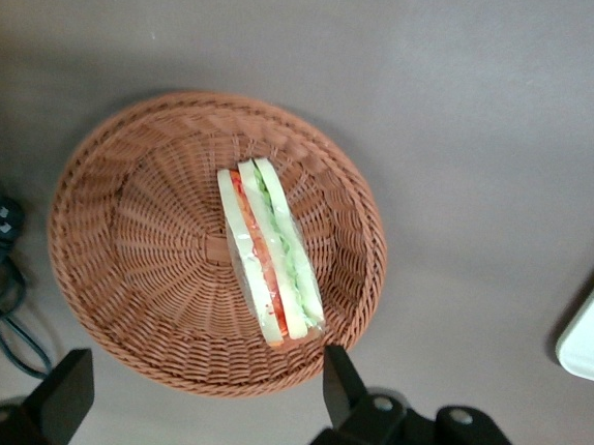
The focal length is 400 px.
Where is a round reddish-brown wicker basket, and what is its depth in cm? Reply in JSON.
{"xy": [140, 248], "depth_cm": 39.4}
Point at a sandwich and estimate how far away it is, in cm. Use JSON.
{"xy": [268, 253], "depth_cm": 29.7}
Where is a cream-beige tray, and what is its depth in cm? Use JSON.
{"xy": [578, 346], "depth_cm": 40.2}
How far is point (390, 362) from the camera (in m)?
0.433
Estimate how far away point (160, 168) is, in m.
0.364
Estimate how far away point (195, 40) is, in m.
0.335
